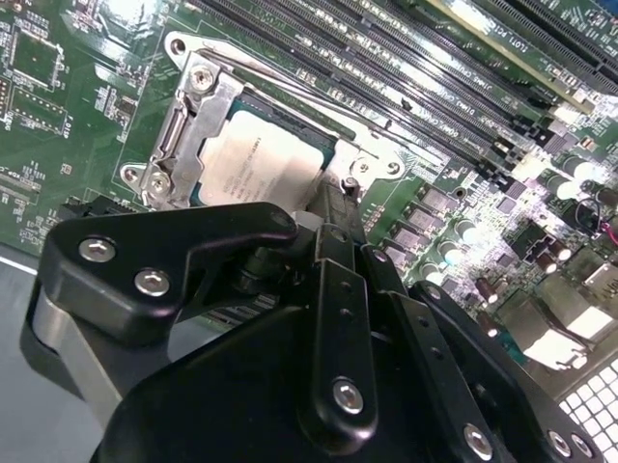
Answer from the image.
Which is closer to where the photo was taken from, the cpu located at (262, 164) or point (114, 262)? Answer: Point (114, 262)
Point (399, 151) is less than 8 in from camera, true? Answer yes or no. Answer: Yes
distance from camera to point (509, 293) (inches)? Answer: 7.6 in
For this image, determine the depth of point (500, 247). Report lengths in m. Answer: 0.180 m
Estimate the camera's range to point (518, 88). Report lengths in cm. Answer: 14.3 cm
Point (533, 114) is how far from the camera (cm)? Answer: 14.2 cm
